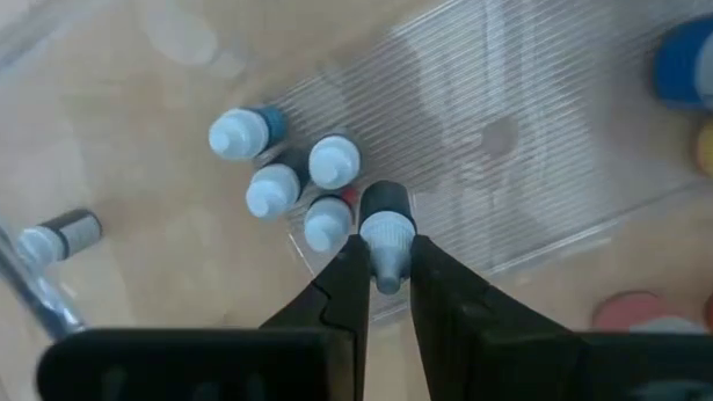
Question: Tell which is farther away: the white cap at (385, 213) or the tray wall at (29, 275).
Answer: The tray wall is deeper.

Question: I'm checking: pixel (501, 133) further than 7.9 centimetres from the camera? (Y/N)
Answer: Y

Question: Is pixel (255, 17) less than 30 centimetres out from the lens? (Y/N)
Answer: Y

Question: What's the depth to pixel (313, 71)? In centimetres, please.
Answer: 15.3 centimetres.

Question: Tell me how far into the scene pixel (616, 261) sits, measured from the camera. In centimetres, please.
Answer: That's 17.3 centimetres.

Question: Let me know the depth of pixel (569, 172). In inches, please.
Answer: About 6.3 inches from the camera.

